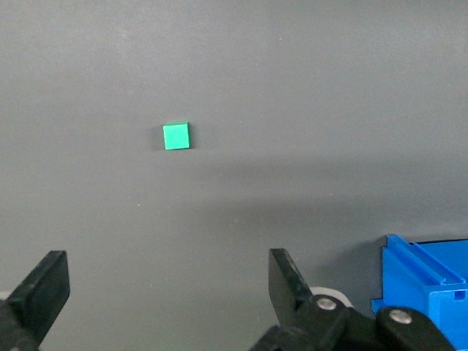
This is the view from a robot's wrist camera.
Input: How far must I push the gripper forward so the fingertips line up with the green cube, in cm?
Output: 35.1 centimetres
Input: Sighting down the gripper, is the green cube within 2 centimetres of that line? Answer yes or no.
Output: no
